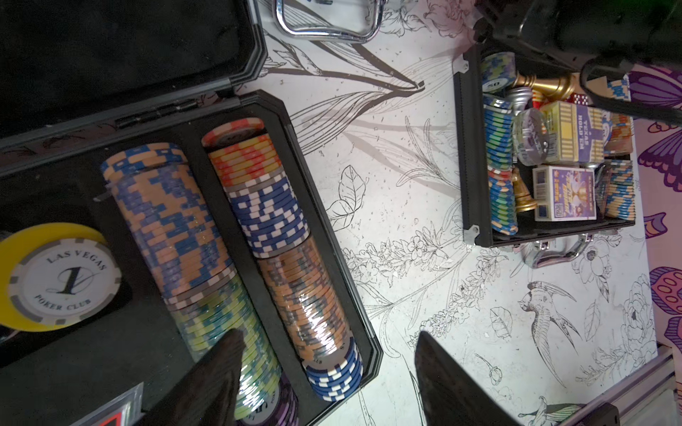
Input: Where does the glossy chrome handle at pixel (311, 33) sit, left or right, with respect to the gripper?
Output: Left, I think.
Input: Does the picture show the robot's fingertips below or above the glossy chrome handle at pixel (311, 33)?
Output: The robot's fingertips appear below the glossy chrome handle at pixel (311, 33) in the picture.
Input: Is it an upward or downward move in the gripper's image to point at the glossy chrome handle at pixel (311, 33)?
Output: Camera frame says up.
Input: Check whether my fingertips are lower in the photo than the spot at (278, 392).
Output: No.
